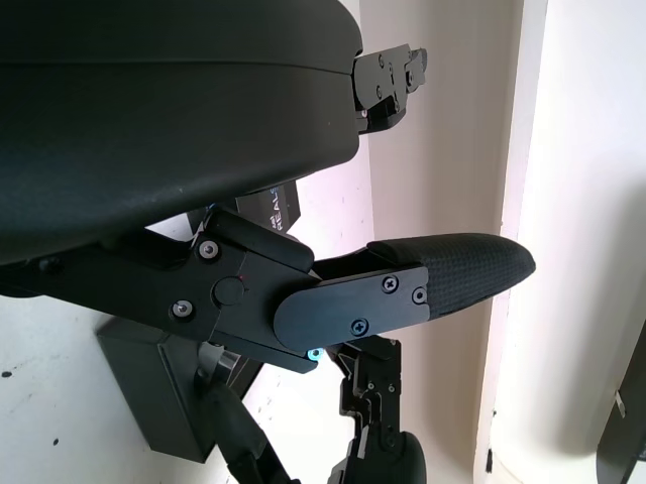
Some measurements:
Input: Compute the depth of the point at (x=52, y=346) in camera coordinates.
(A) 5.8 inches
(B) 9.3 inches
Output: (A)
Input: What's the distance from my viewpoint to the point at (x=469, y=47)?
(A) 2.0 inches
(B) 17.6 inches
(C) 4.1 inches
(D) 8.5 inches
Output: (B)
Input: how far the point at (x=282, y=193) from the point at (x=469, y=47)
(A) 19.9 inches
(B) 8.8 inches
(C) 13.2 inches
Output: (C)
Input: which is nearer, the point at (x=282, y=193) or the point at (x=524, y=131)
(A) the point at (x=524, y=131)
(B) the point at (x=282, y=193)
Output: (B)
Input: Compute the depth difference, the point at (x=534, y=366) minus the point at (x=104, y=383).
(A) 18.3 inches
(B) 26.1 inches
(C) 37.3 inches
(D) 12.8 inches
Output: (A)
